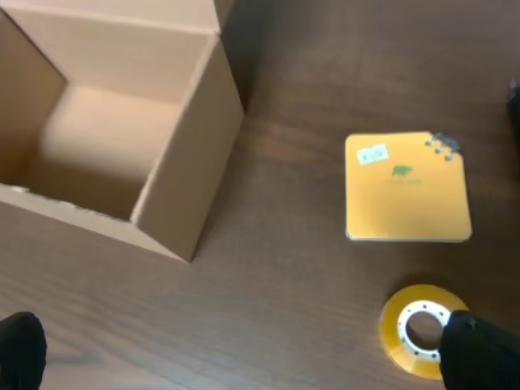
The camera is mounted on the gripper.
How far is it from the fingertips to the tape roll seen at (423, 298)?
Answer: 203 millimeters.
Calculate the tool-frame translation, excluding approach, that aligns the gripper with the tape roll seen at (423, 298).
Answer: Right: 116 millimeters and down: 96 millimeters.
